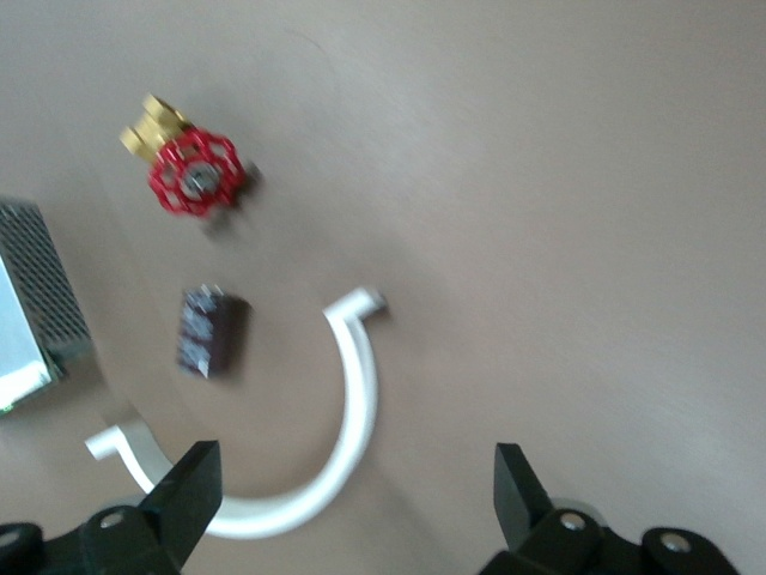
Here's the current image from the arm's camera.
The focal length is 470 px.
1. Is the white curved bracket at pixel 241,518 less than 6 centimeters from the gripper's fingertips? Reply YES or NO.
NO
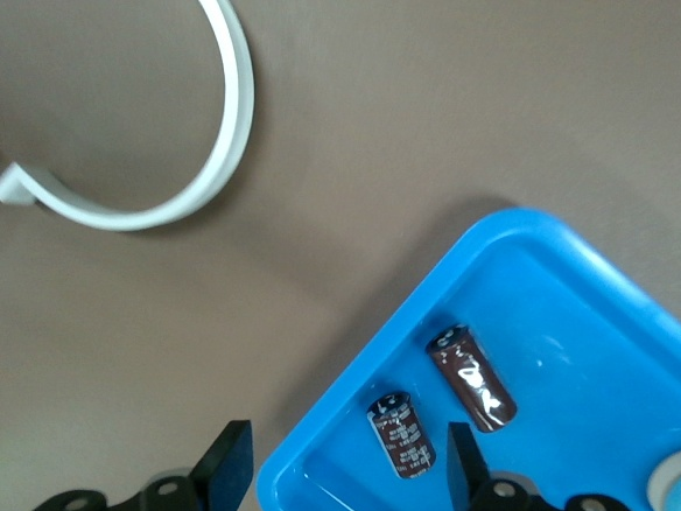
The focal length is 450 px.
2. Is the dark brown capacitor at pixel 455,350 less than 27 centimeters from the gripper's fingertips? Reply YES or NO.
YES
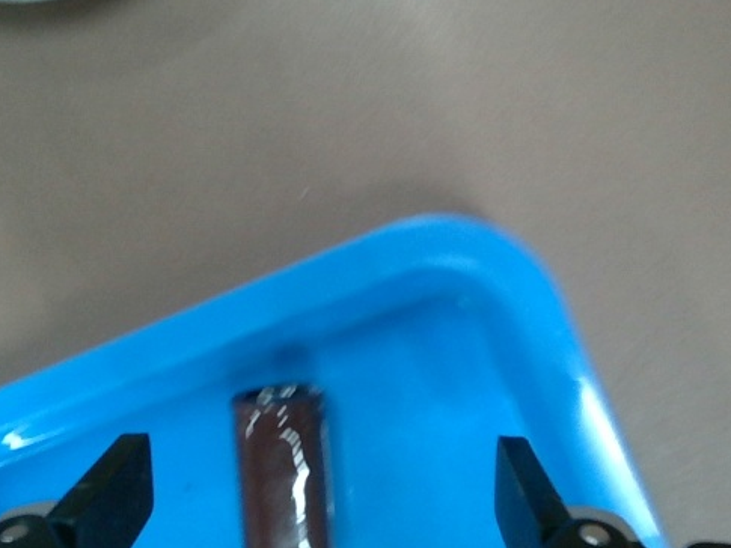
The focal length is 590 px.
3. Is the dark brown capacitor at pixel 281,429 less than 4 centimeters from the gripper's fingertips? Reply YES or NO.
YES
